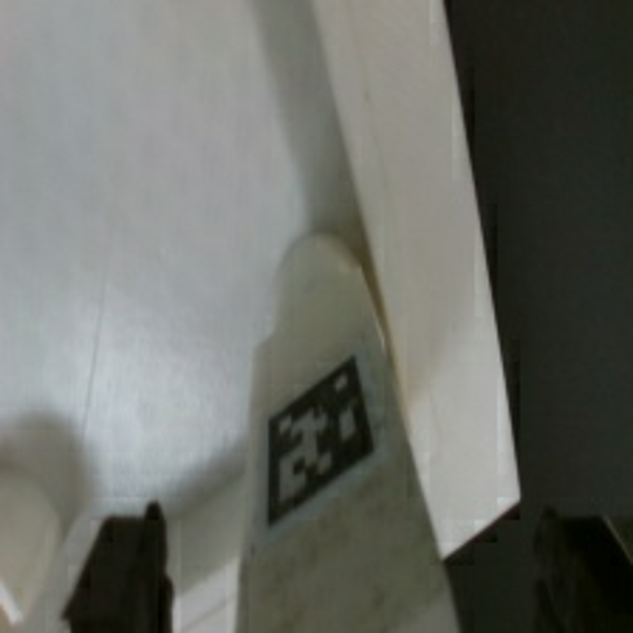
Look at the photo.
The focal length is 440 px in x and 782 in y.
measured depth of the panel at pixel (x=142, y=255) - 0.134 m
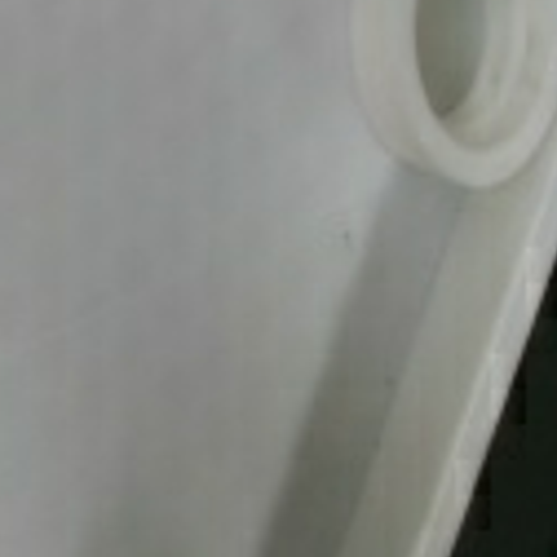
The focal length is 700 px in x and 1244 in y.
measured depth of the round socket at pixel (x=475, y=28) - 0.150 m
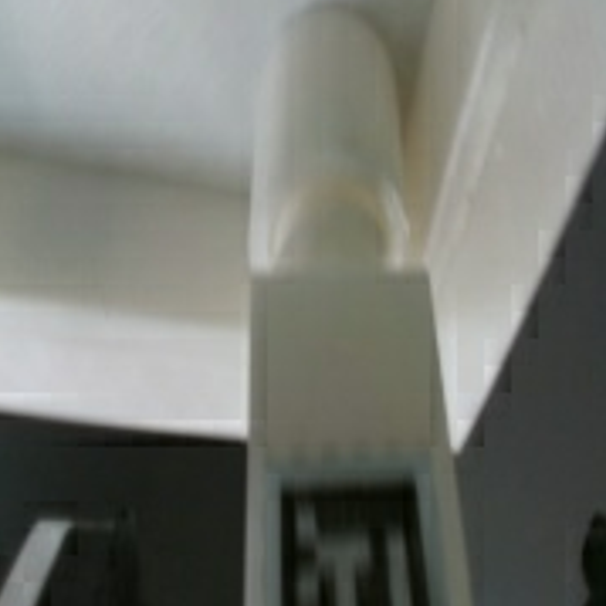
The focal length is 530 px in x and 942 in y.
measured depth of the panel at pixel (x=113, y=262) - 0.126 m
